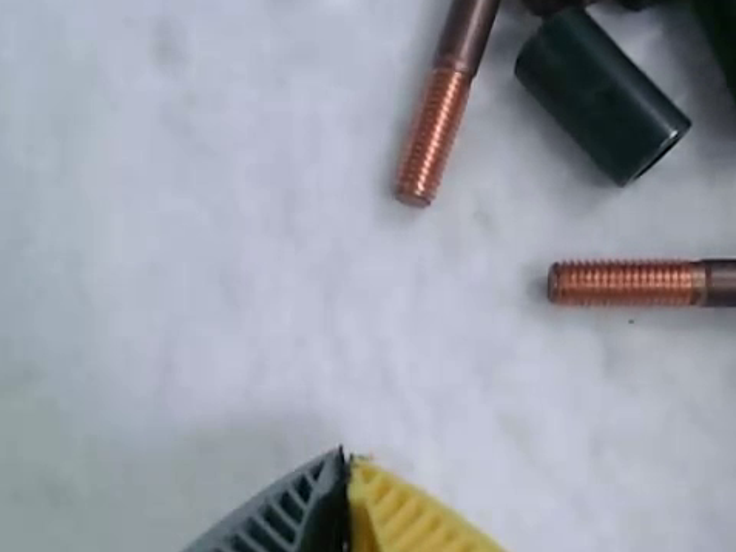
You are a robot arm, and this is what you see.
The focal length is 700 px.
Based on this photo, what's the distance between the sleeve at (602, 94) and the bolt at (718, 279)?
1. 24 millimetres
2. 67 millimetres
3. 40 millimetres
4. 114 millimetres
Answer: 3. 40 millimetres
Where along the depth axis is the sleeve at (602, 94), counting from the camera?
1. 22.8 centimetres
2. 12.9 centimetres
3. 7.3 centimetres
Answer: 2. 12.9 centimetres
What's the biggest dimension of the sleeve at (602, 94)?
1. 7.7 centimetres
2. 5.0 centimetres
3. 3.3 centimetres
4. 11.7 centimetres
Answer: 3. 3.3 centimetres
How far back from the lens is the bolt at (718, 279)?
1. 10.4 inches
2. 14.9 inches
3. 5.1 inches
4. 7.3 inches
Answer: 3. 5.1 inches
